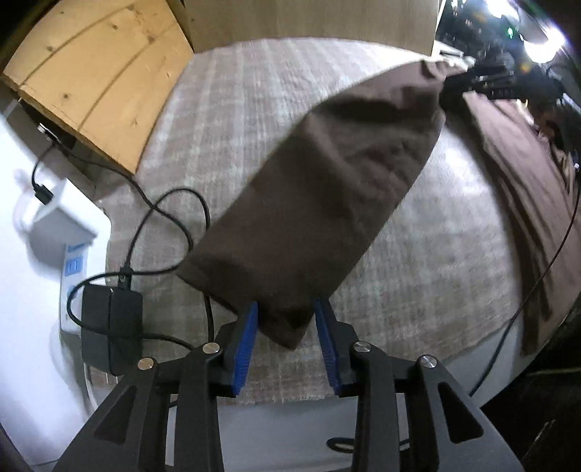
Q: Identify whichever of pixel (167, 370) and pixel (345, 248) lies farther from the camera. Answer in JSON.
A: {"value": "pixel (345, 248)"}
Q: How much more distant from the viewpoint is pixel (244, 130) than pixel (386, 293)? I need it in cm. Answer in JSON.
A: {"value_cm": 6.6}
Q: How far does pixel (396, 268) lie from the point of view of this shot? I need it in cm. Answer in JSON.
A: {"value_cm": 17.9}
